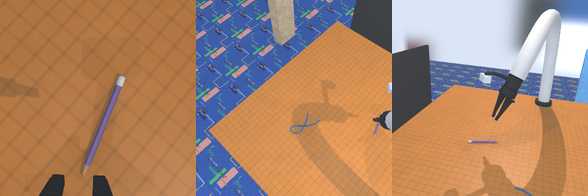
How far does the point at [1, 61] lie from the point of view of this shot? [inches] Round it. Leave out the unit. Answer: 9
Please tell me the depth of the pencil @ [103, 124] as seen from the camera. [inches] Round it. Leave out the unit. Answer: 9
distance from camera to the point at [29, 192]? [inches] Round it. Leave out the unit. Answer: 9
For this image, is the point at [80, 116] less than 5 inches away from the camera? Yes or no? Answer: no
